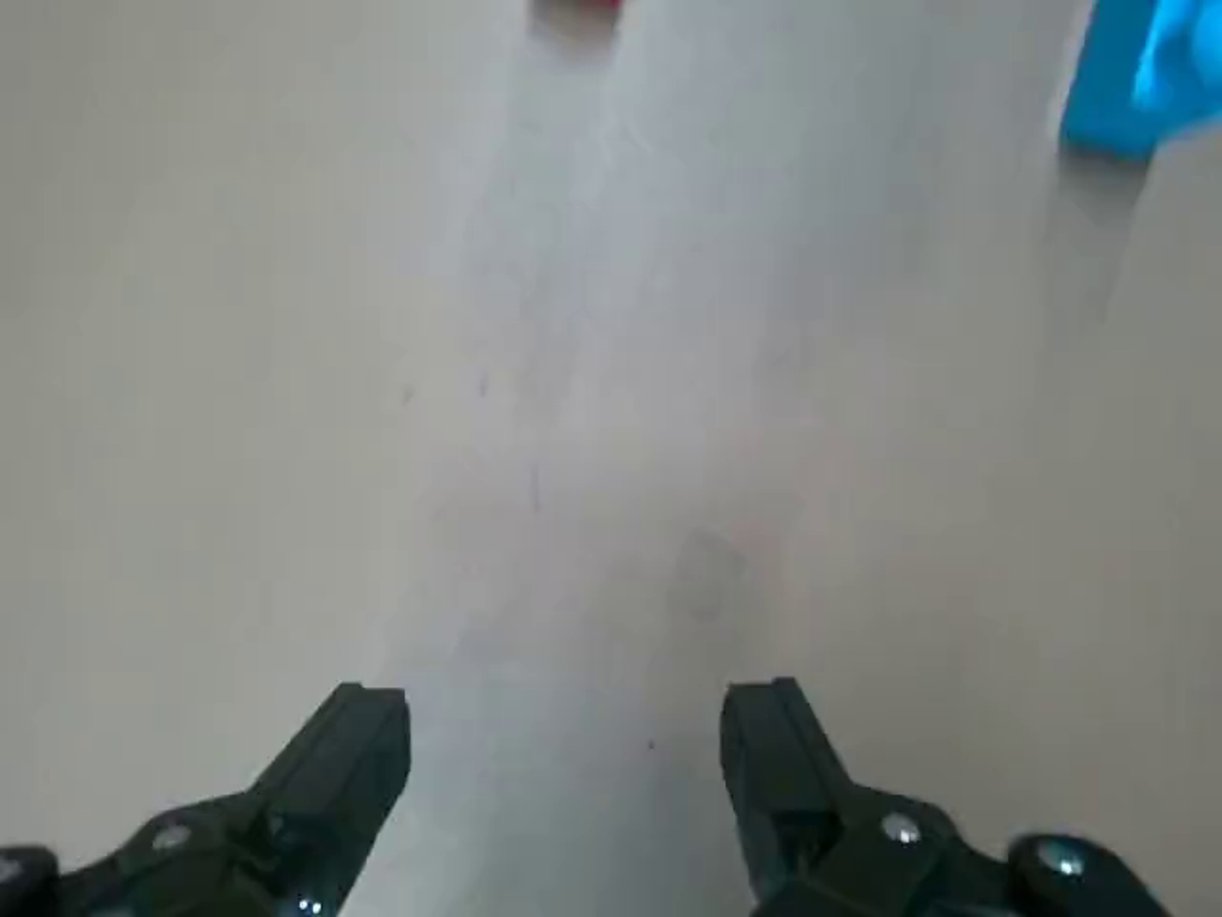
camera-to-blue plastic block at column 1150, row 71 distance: 9 in
